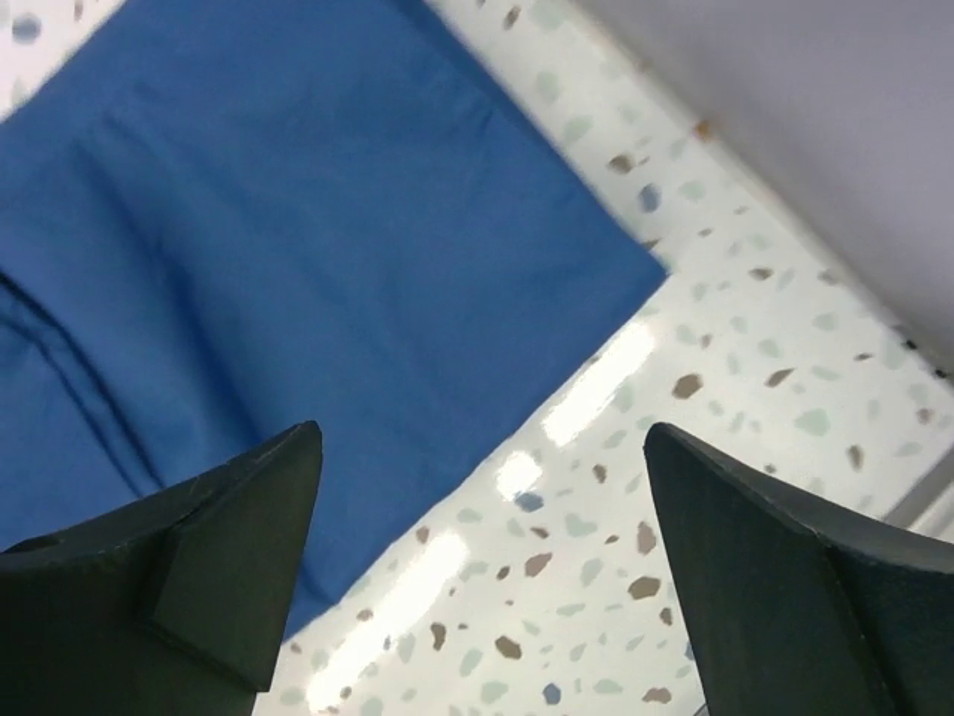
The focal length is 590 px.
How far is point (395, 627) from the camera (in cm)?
38.0
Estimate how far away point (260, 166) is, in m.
0.323
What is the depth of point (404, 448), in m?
0.348
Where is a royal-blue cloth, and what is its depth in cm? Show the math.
Position in the image: (283, 215)
Edge pixels: (38, 95), (434, 502)
Apparent size = sqrt((434 - 38)^2 + (502 - 95)^2) = 568 px
Real size ≈ 31.8 cm
Depth = focal length * real size / apparent size = 590 * 31.8 / 568 = 33.0 cm
